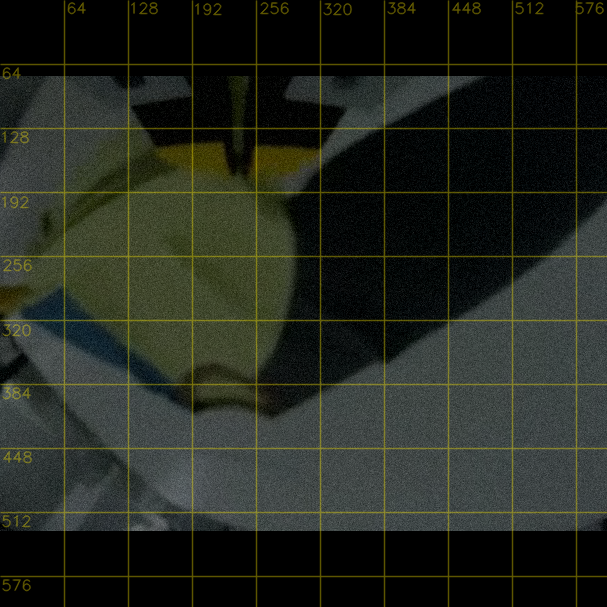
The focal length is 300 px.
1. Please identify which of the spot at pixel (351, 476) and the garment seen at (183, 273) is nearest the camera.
The garment seen at (183, 273).
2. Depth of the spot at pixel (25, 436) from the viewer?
About 245.0 cm.
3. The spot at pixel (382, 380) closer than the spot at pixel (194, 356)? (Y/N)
Y.
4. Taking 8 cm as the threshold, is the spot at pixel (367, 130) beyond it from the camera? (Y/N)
Y.
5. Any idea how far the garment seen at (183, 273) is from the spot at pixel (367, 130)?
About 17.8 cm.
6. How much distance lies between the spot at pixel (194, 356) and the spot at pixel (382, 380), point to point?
About 19.0 cm.
